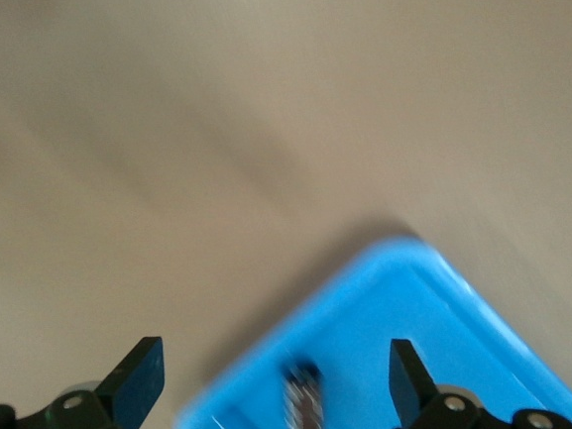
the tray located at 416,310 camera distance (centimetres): 28.9
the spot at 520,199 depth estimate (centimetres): 26.7
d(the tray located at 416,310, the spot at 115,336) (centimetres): 25.2
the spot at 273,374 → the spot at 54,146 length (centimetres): 25.0
